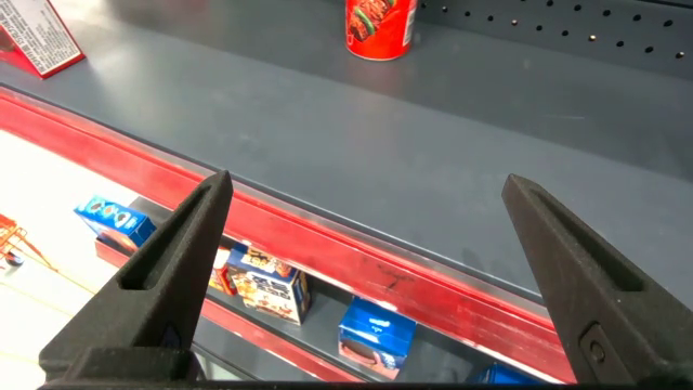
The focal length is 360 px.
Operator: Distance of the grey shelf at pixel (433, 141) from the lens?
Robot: Around 12.2 inches.
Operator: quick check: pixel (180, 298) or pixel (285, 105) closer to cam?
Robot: Pixel (180, 298).
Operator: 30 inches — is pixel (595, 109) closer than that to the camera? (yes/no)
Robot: Yes.
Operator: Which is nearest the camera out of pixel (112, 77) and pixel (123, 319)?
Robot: Pixel (123, 319).
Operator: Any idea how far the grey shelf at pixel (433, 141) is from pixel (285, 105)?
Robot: Around 5.5 inches.
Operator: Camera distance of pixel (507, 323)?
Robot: Around 9.0 inches.
